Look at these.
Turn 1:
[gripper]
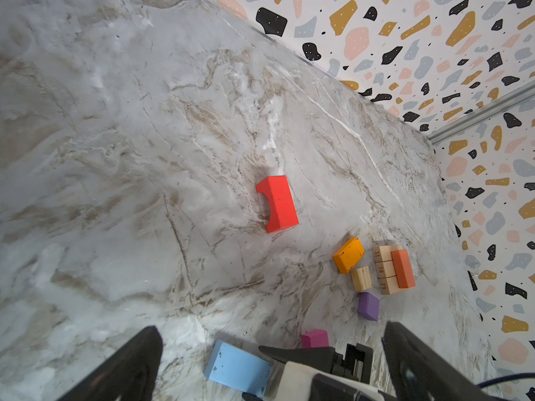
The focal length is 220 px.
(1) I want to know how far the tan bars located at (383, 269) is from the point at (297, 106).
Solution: 298 mm
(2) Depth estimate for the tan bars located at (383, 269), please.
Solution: 374 mm
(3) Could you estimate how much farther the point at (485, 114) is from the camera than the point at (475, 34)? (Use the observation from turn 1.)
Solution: 195 mm
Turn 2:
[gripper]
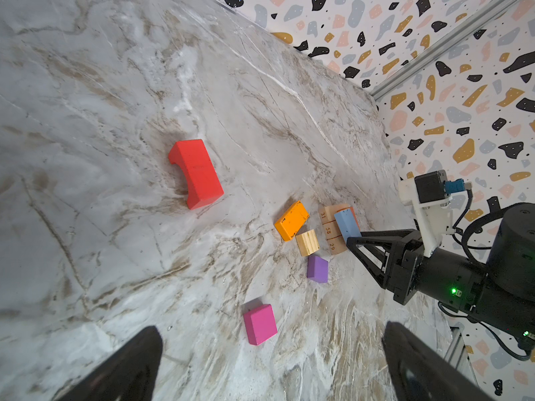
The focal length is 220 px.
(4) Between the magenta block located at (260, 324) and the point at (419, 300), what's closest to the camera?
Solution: the magenta block located at (260, 324)
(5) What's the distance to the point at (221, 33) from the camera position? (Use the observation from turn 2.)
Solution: 368 mm
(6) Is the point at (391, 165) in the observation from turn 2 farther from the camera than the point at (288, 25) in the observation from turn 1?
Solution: yes
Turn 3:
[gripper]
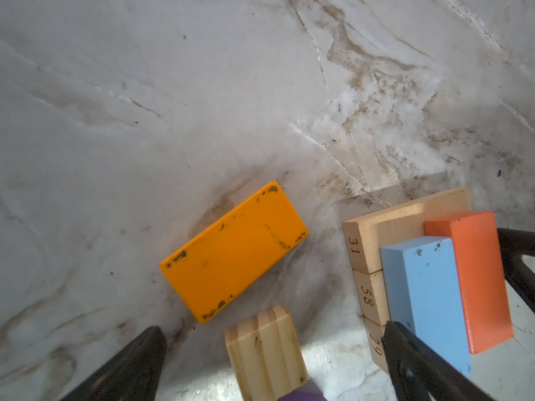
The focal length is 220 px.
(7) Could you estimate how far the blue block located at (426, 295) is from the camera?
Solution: 97 mm
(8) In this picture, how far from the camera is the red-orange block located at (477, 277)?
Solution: 104 mm
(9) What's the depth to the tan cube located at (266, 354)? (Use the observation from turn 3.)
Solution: 94 mm
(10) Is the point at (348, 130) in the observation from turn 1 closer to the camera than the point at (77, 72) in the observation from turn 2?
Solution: no
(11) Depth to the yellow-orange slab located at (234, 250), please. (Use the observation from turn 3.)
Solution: 95 mm
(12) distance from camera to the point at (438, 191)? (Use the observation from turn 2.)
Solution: 250 mm
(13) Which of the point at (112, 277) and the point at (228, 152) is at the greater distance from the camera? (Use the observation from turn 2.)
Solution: the point at (228, 152)
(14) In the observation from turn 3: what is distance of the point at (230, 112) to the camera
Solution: 114 mm
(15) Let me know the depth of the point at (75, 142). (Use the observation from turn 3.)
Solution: 98 mm
